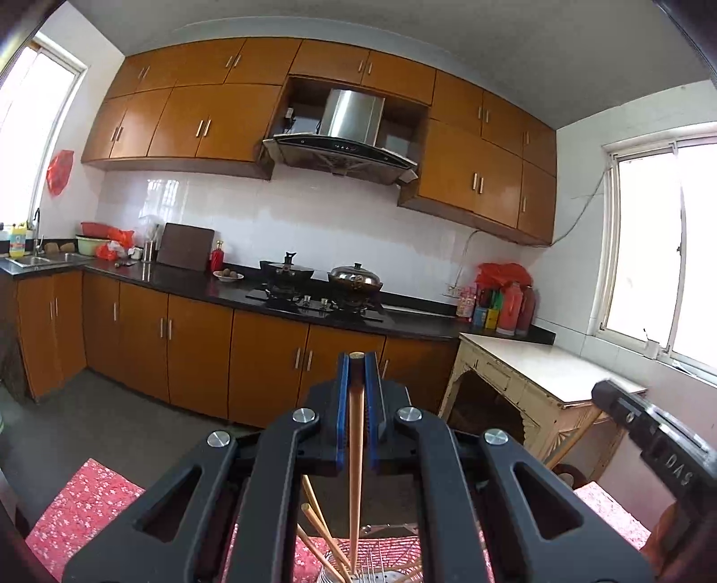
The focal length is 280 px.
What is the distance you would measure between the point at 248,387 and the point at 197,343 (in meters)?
0.347

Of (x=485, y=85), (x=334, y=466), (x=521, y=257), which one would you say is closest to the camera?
(x=334, y=466)

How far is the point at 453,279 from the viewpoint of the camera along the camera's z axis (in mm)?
1950

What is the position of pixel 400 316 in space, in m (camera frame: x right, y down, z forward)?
(0.259, 0.152, 1.650)

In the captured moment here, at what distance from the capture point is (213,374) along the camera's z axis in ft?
4.106

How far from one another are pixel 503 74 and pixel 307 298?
1904mm

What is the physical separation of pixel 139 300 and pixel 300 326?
0.911 metres

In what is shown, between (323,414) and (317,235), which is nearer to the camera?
(323,414)

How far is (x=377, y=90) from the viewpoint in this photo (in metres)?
1.341

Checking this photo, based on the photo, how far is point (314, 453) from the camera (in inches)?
2.50

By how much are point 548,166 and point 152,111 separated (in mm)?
2824

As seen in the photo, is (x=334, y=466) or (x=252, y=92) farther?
(x=252, y=92)

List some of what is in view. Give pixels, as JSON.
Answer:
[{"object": "red flowered cloth", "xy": [85, 502]}, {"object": "wire utensil basket", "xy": [381, 570]}, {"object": "wooden chopstick", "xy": [356, 470]}]

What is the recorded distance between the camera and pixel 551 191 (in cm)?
157.3

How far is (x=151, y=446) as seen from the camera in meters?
0.893

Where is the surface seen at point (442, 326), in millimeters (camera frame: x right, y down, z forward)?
(511, 212, 1608)

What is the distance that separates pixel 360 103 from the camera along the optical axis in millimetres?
1384

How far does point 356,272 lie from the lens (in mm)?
1497
